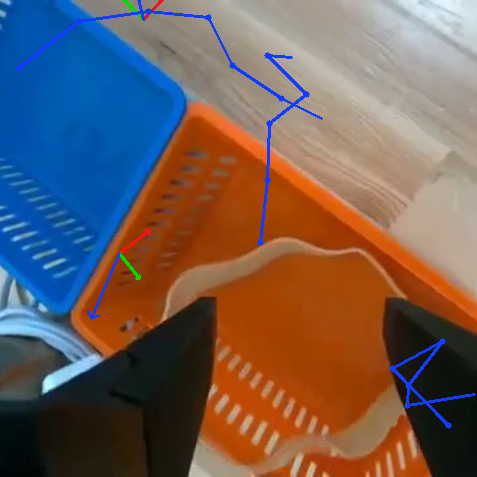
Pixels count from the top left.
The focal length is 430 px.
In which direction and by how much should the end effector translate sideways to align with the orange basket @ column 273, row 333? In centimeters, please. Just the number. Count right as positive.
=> -0.4
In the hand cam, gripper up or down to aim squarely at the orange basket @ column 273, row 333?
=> down
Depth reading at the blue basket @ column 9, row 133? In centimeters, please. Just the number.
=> 24.4
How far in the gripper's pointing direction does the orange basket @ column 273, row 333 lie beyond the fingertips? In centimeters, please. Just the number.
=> 9.6
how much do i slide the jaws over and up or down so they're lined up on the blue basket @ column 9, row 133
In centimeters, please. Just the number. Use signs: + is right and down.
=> -15.5, -2.8
